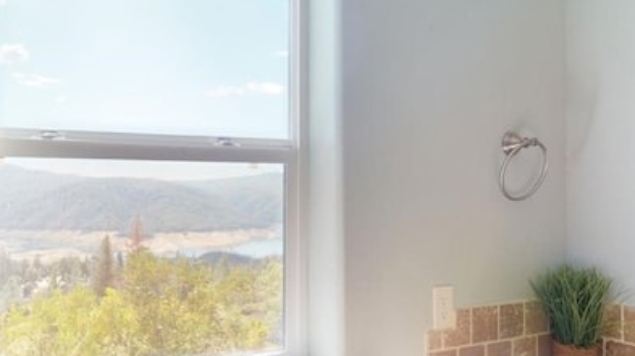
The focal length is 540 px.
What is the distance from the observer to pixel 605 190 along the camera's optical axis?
73.7 inches

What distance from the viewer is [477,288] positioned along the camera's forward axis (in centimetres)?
176

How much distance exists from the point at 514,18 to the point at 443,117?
0.46 meters

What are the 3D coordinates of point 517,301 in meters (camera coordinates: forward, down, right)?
(1.85, 0.40, 0.63)

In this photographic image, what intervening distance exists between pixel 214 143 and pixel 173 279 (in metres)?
0.39

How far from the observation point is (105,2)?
1.36 metres

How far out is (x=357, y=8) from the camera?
1.57 m

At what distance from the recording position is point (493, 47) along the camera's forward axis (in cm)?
183

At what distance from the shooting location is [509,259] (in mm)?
1838

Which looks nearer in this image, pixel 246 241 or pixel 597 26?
pixel 246 241

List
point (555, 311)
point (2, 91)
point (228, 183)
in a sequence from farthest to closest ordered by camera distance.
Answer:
point (555, 311) → point (228, 183) → point (2, 91)

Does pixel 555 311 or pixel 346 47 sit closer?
pixel 346 47

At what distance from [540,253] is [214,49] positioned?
126 cm

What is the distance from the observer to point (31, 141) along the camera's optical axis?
1257mm

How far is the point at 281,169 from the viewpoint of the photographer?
64.4 inches

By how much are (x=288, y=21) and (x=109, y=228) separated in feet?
2.68

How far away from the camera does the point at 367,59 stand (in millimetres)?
1578

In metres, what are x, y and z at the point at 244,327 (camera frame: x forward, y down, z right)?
(1.55, 0.43, -0.21)

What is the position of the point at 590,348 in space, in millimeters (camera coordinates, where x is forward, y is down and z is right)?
(1788, 522, 821)

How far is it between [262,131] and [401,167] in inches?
16.5

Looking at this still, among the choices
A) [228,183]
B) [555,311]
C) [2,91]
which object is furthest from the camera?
[555,311]

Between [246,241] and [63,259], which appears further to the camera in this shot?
[246,241]

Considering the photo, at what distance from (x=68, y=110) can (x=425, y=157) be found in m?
1.02
